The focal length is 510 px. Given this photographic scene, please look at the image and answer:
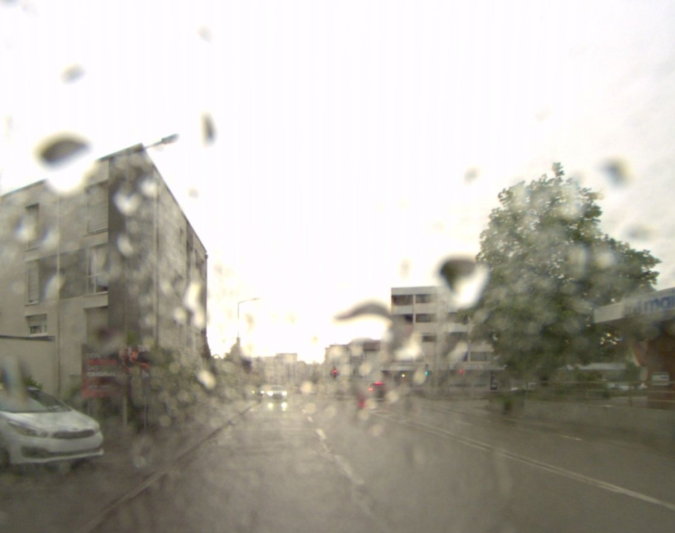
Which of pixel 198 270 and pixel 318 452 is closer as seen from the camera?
pixel 318 452

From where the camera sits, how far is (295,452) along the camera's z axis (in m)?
11.0

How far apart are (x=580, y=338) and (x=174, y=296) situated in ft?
71.7

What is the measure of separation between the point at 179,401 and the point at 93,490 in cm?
1220

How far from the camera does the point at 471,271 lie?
34.9m

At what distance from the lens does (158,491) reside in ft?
22.9

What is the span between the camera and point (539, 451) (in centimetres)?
1132

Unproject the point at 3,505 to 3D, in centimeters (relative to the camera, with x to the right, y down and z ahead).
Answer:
(-447, 311, 580)

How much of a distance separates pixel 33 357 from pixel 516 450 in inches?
847

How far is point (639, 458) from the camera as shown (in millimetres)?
10999

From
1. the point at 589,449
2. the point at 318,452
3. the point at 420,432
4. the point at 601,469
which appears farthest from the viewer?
the point at 420,432

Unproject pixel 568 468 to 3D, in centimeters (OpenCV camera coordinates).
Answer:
(417, 366, 920)

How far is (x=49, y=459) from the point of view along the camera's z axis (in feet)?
23.0

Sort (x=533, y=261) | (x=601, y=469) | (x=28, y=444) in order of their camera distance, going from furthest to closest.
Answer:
(x=533, y=261) > (x=601, y=469) > (x=28, y=444)

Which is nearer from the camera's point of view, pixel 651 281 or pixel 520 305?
pixel 520 305

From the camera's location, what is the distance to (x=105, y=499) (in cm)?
631

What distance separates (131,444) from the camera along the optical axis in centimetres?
1171

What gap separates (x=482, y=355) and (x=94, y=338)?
2316 inches

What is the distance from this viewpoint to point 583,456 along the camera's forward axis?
35.6ft

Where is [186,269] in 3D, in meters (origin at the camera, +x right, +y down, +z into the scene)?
(-9.37, 0.18, 31.01)

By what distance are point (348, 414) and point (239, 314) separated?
69.2 feet

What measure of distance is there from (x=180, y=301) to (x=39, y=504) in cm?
2376

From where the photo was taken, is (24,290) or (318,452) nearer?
(318,452)
